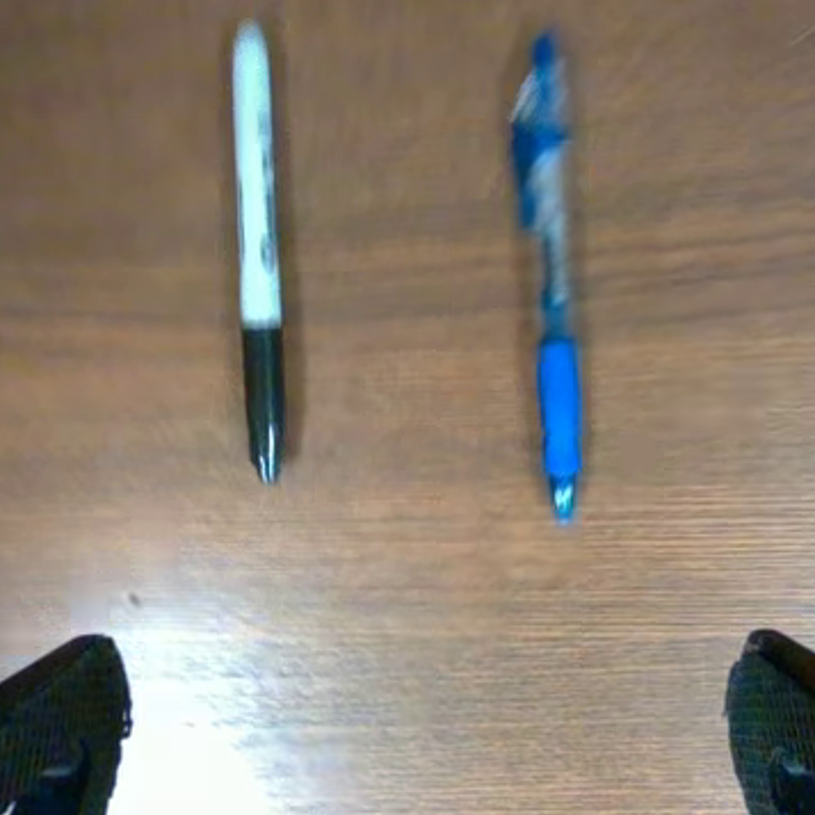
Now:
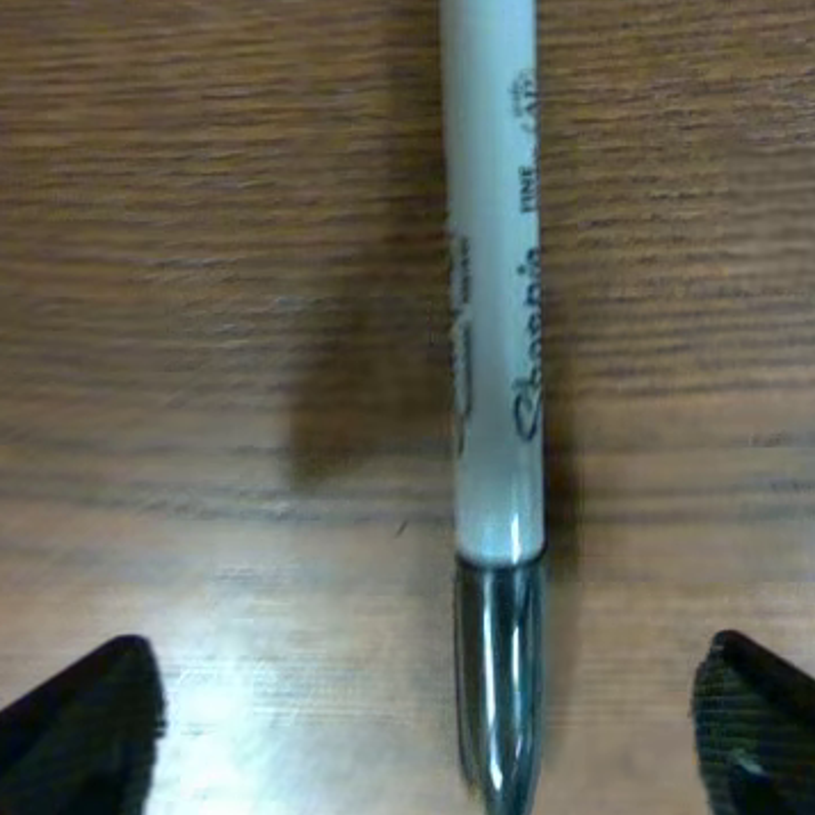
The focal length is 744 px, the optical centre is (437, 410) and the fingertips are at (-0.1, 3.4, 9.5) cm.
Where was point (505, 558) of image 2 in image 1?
[262, 321]
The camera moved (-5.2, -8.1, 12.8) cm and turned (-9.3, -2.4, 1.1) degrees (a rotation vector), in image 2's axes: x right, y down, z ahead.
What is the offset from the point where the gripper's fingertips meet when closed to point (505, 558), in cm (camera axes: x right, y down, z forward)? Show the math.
In image 1: (262, 321)
Lens distortion: small
Corrected for the turn = (262, 321) rotated by (9.3, 2.4, -1.1) degrees = (287, 200)
Parallax in y = 200 - 558 = -358 px
Pixels from centre = 200 - 410 = -210 px
Depth = (focal length × move down - pixels from centre × move ahead) / parallax = (744 × (-8.1) - (-210) × 12.8) / (-358) = (-6026.4 - (-2688)) / (-358) = -3338.4 / (-358) = 9.3 cm
Right of the camera = (x - centre x) × depth / focal length = (505 - 437) × 9.3 / 744 = 0.9 cm
Down from the camera = (y - centre y) × depth / focal length = (558 - 410) × 9.3 / 744 = 1.9 cm
Offset = (right, down, depth) - fingertips = (0.9, 1.9, 9.3) - (-0.1, 3.4, 9.5) = (1.0, -1.5, -0.2) cm
Between the fingers? maybe
